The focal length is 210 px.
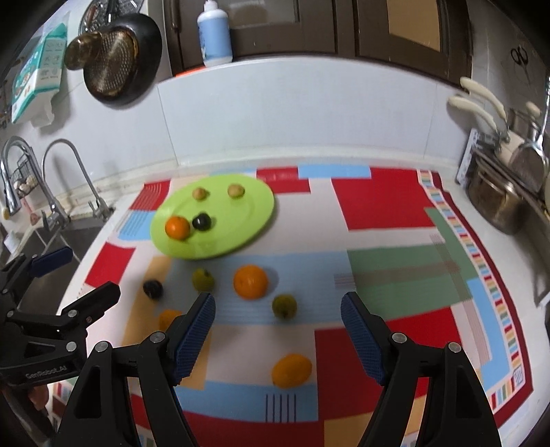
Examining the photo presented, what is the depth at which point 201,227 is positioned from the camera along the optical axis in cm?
30.7

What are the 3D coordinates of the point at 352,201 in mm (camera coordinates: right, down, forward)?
(131, -62, 357)

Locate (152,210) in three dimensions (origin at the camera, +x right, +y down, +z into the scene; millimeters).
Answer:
(-263, -53, 383)

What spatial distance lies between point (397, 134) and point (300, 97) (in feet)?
0.74

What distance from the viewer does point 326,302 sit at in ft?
0.75

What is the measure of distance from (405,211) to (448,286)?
161mm

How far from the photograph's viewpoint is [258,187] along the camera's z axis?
0.37 m

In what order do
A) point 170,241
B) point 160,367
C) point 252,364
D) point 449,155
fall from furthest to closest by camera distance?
1. point 449,155
2. point 170,241
3. point 252,364
4. point 160,367

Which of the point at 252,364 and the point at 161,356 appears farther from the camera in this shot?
the point at 252,364

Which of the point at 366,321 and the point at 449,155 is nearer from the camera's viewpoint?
the point at 366,321

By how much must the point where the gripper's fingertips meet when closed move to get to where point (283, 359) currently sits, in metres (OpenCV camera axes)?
(0.004, 0.072, 0.035)

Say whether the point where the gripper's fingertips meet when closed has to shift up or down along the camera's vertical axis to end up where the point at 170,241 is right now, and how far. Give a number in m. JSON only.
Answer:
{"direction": "up", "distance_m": 0.029}

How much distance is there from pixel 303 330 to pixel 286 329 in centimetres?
1.8

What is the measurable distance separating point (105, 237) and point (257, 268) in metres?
0.37

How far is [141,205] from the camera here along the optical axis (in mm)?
391

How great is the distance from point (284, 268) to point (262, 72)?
339 mm

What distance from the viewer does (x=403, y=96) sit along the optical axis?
303mm

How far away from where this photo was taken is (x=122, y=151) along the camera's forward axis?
392mm

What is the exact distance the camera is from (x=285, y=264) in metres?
0.27

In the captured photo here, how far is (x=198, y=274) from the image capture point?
0.776 ft

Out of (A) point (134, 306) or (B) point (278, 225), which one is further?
(B) point (278, 225)

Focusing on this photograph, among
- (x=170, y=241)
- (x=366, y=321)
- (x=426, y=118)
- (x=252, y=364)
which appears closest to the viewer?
(x=366, y=321)

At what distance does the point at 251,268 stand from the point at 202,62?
1.433 ft

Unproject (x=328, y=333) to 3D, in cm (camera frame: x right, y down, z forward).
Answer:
(5.2, 10.2, 20.1)

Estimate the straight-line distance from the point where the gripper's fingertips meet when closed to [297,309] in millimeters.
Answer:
107

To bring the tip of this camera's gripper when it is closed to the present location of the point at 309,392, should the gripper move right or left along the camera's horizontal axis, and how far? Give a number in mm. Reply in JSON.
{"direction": "right", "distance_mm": 28}

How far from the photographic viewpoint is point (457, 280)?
22.0cm
